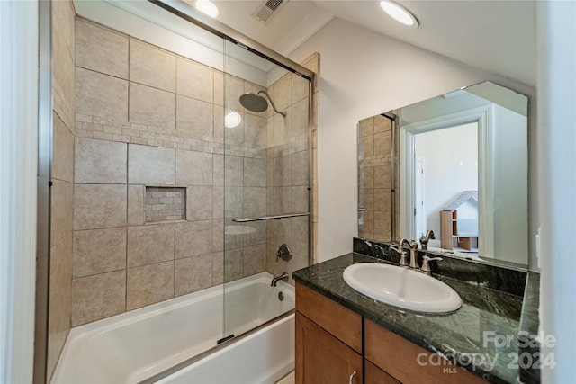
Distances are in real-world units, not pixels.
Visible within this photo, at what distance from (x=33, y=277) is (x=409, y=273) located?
145 cm

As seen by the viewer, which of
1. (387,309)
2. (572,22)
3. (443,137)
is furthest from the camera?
(443,137)

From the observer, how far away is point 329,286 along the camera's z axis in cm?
97

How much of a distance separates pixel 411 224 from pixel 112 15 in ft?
8.06

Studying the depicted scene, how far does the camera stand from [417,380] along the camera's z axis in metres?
0.65

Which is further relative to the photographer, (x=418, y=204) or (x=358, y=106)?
(x=358, y=106)

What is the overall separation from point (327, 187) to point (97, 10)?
2029 mm

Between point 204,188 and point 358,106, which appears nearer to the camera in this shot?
point 358,106

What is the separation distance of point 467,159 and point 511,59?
42cm

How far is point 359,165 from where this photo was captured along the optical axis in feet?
4.84

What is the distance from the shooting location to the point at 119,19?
150 cm

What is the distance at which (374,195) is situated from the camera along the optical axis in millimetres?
1403

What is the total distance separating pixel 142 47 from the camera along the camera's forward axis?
5.26 ft

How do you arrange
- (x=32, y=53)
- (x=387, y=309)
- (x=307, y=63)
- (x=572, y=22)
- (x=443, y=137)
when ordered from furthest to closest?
(x=307, y=63)
(x=443, y=137)
(x=387, y=309)
(x=32, y=53)
(x=572, y=22)

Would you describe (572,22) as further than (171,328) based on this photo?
No

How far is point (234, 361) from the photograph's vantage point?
1259 millimetres

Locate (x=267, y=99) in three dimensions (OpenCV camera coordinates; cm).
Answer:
(-17, -78, 176)

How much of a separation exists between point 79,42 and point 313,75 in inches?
64.1

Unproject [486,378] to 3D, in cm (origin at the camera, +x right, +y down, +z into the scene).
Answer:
(49, 46, 51)

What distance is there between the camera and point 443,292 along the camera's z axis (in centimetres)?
91

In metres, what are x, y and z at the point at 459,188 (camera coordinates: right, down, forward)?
(0.87, -0.02, 1.06)

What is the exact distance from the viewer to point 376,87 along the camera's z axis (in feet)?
4.48

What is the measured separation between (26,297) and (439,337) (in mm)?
1150
